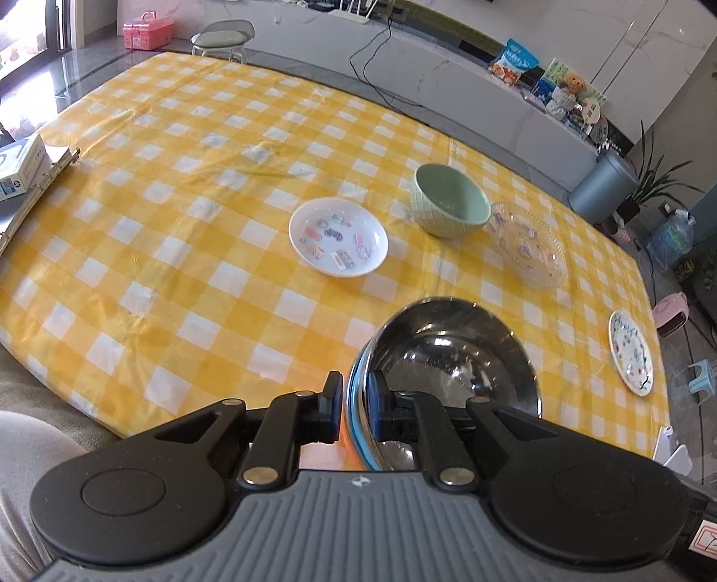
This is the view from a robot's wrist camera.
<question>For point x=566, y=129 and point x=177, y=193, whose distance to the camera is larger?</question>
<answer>Point x=566, y=129</answer>
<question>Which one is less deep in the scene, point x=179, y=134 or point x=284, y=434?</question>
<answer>Point x=284, y=434</answer>
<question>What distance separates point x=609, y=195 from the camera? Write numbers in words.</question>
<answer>One thousand two hundred eighty-nine millimetres</answer>
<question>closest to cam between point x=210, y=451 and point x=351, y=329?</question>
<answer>Point x=210, y=451</answer>
